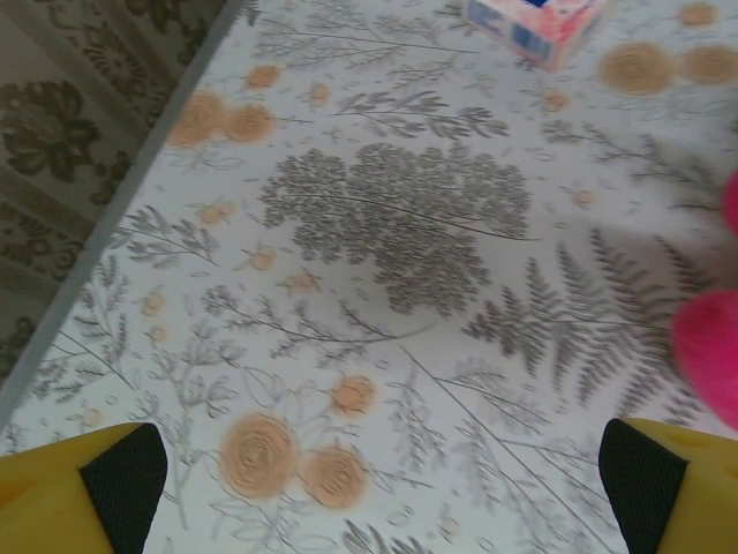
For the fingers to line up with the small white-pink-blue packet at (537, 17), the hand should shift 0.092 meters to the right.
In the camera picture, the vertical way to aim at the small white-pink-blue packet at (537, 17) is up.
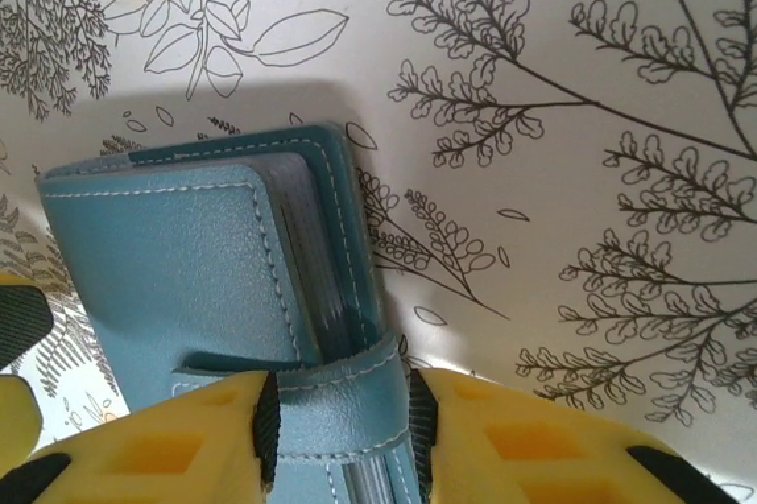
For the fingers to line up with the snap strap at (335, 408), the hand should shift 0.002 meters to the left.
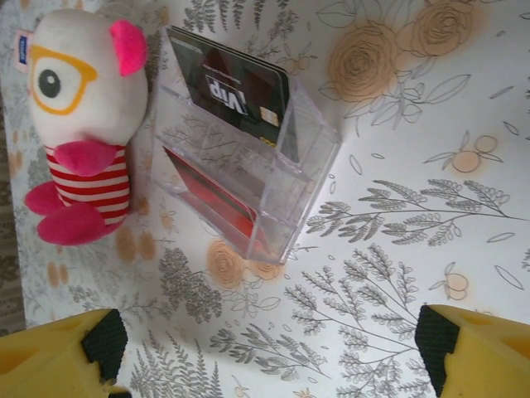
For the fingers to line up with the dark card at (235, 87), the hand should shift 0.017 meters to the left.
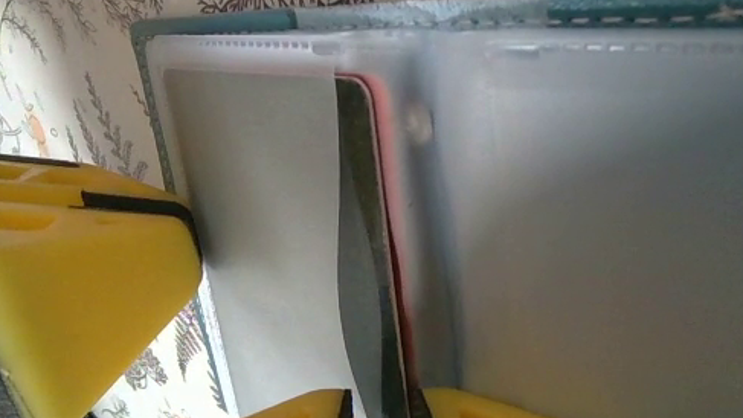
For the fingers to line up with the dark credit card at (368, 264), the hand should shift 0.003 meters to the left.
